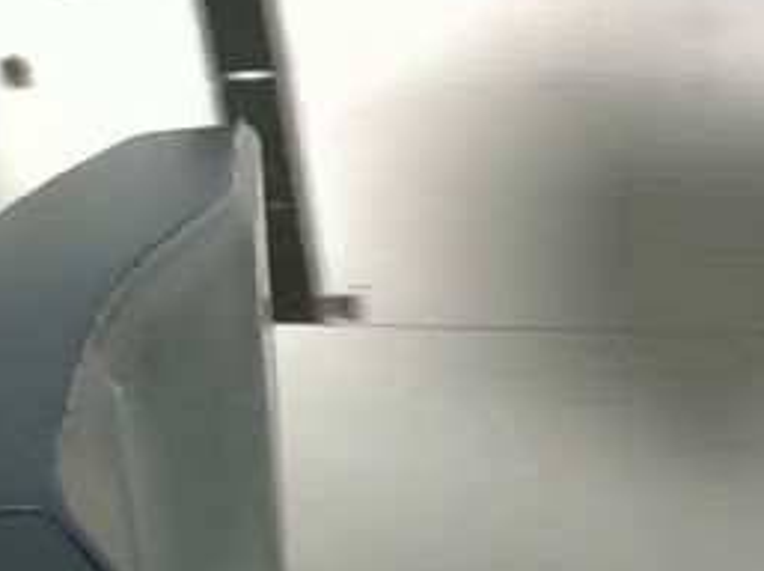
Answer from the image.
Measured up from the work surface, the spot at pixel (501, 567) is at 0.0 inches.
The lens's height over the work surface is 10.0 inches.
